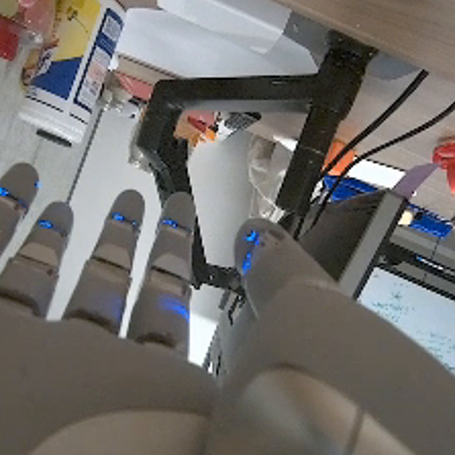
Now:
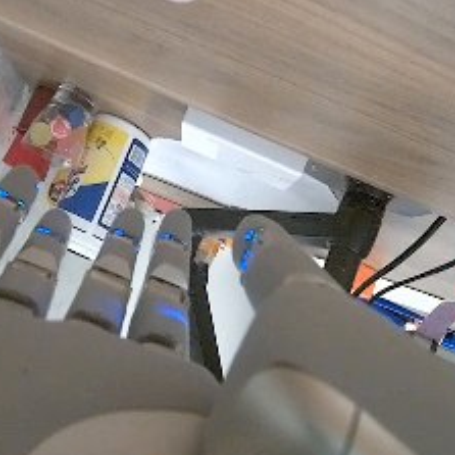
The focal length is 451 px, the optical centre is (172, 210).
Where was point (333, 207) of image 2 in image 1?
[313, 69]
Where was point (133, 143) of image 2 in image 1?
[107, 14]
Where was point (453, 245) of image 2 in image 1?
[428, 110]
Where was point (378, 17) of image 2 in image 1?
out of view
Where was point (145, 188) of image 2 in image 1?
[122, 72]
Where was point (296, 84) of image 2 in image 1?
out of view
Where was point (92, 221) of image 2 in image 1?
[68, 98]
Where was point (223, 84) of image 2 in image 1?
out of view
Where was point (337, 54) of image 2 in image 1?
out of view
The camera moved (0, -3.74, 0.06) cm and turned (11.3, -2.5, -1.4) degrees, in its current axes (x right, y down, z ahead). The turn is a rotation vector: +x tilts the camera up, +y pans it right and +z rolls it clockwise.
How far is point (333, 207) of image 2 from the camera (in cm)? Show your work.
In image 1: (313, 69)
Lens distortion: small, but non-square pixels can throw off triangulation
Estimated depth ≈ 57.1 cm
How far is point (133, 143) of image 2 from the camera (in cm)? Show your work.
In image 1: (107, 14)
Lens distortion: small, but non-square pixels can throw off triangulation
Estimated depth ≈ 72.5 cm
